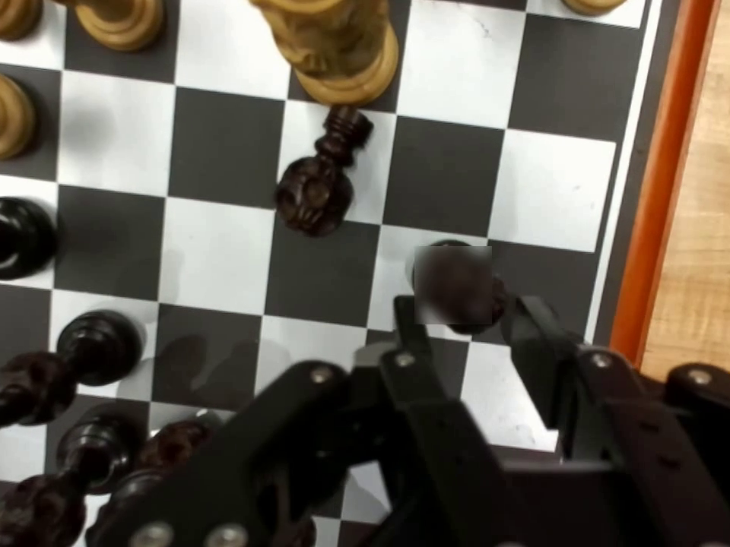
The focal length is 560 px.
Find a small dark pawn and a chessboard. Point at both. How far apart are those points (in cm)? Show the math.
Small dark pawn: pixel (314, 191), depth ≈ 18.0 cm
Chessboard: pixel (503, 154), depth ≈ 20.1 cm
Difference across the image ≈ 6.8 cm
Depth difference = 20.1 - 18.0 = 2.1 cm
Distance = √(difference across the image² + depth difference²) = √(6.8² + 2.1²) = 7.1 cm
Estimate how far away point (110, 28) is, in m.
0.183
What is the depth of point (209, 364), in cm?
21.4
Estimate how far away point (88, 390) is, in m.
0.215
